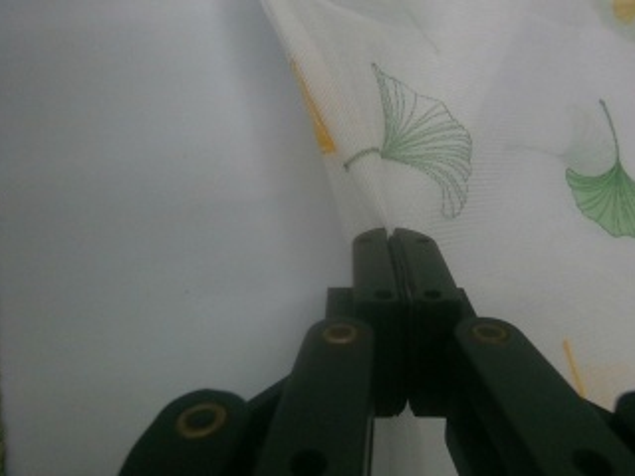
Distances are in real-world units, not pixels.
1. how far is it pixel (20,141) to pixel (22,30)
3.6 centimetres
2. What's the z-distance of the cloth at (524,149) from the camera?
15.5 centimetres
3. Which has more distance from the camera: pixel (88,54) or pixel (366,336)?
pixel (88,54)
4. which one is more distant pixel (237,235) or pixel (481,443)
pixel (237,235)
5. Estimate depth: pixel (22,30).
13.6 centimetres
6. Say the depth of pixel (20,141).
12.8 centimetres
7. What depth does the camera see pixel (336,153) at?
12.6 centimetres
